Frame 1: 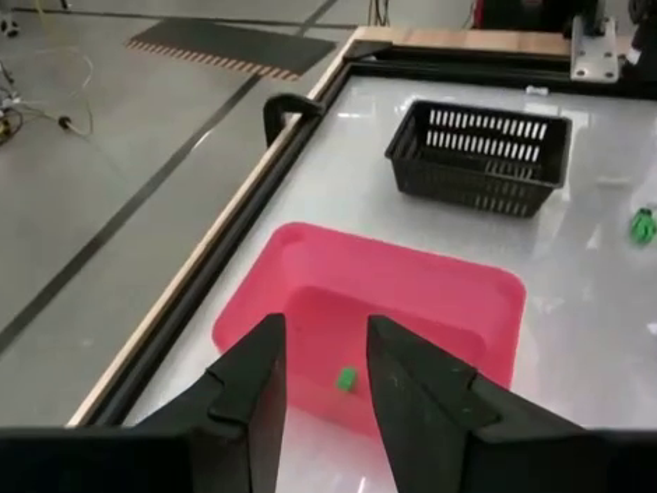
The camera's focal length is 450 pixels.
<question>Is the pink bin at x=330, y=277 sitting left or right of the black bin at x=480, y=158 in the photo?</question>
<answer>Left</answer>
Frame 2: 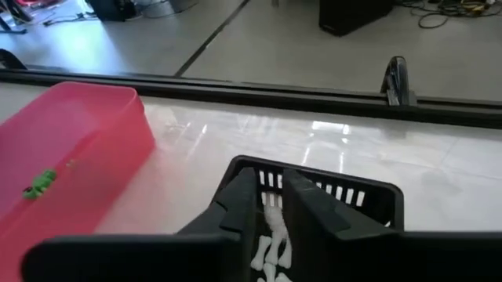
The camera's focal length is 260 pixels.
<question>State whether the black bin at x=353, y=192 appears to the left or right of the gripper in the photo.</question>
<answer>Right</answer>
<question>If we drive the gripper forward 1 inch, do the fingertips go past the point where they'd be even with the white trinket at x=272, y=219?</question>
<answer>No</answer>
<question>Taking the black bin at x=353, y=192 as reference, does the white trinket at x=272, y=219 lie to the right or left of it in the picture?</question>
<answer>Left</answer>
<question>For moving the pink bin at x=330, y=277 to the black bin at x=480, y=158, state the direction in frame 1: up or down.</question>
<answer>Up</answer>
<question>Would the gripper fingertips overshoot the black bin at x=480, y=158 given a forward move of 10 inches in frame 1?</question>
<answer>No</answer>
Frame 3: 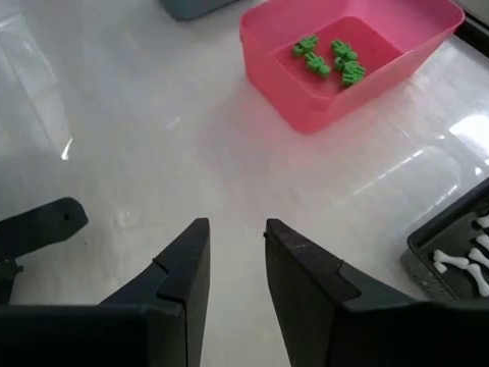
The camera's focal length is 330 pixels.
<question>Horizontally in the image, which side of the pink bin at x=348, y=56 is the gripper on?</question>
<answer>Left</answer>
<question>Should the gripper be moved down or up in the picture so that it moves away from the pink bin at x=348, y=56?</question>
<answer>Down</answer>
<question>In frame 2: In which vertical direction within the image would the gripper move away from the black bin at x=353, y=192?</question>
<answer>Up</answer>
